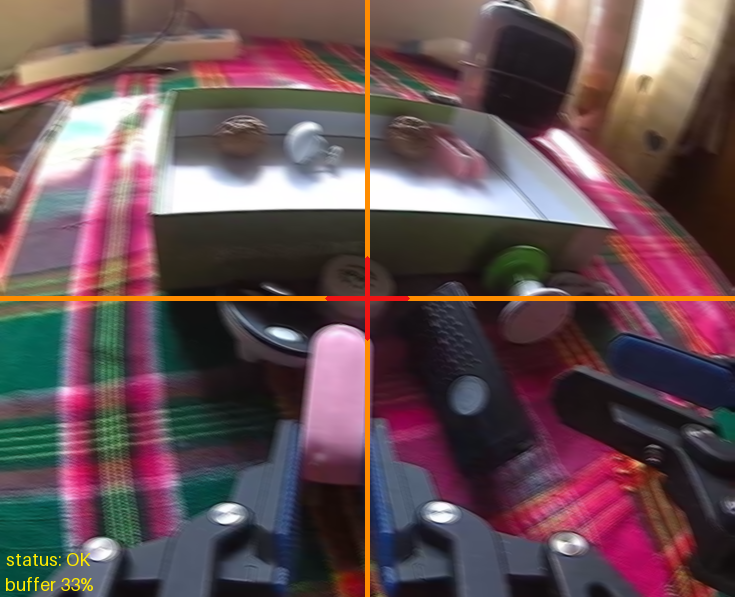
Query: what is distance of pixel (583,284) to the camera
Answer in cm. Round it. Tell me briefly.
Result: It's 21 centimeters away.
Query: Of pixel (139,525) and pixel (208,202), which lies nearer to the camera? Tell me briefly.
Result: Looks like pixel (139,525).
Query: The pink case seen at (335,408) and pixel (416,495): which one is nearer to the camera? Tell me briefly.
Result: Pixel (416,495) is in front.
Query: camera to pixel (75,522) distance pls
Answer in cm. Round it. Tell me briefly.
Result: I'd say 9 centimeters.
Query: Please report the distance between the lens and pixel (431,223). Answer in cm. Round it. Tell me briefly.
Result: Pixel (431,223) sits about 17 centimeters away.
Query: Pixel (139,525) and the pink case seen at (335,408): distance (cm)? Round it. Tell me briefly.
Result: roughly 7 centimeters
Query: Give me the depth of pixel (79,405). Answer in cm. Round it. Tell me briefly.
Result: About 11 centimeters from the camera.
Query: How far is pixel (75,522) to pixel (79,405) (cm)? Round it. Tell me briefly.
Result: roughly 4 centimeters
